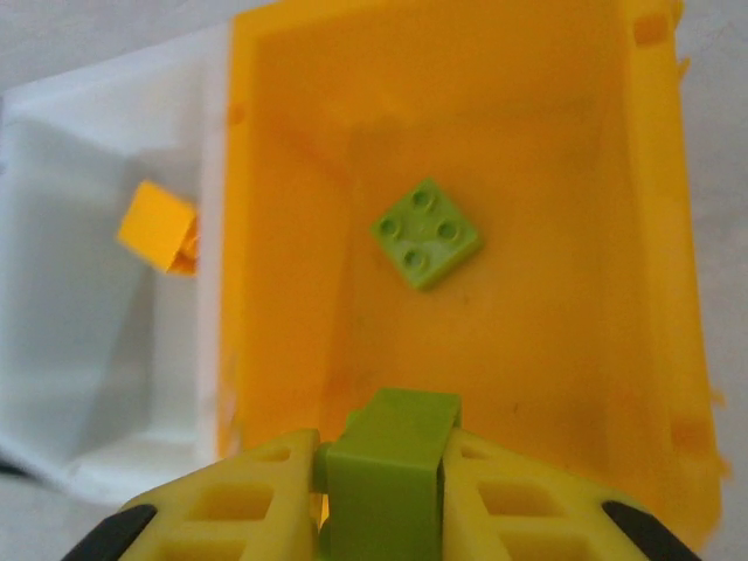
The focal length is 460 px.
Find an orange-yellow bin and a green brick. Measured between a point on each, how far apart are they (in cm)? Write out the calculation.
Orange-yellow bin: pixel (539, 108), depth: about 17.8 cm
Green brick: pixel (424, 234), depth: about 17.5 cm
Difference in the image plane: about 6.7 cm
Depth difference = 17.8 - 17.5 = 0.3 cm
Distance = sqrt(difference in the image plane^2 + depth difference^2) = sqrt(6.7^2 + 0.3^2) = 6.7 cm
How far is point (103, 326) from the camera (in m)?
0.222
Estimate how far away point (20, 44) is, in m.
0.325
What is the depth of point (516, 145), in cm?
18.4
